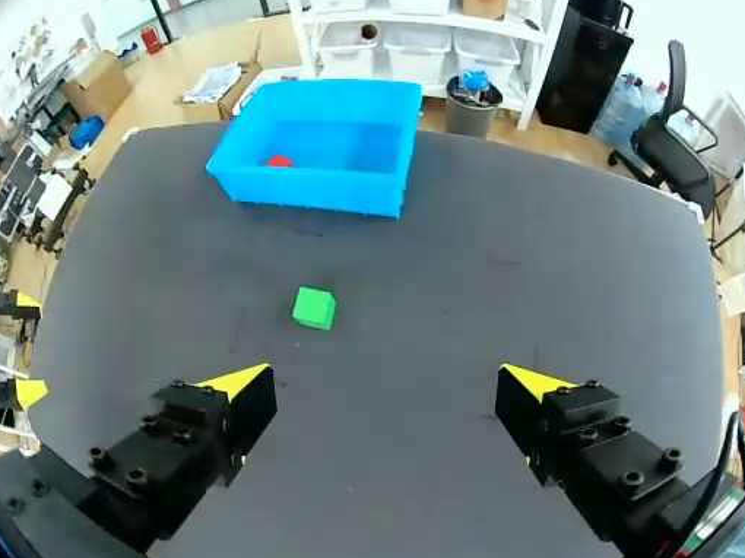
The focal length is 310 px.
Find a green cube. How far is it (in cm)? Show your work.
Pixel: (314, 308)
Edges: (296, 303), (333, 312)
Span in the image = sqrt((333 - 296)**2 + (312 - 303)**2) = 38 px
Physical span ~ 3.4 cm
Depth = focal length * physical span / span in the image = 310 * 3.4 / 38 = 27.7 cm
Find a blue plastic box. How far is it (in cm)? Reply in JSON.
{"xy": [346, 132], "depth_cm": 39.2}
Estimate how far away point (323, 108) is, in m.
0.384
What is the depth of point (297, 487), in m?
0.219
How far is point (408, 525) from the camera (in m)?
0.205
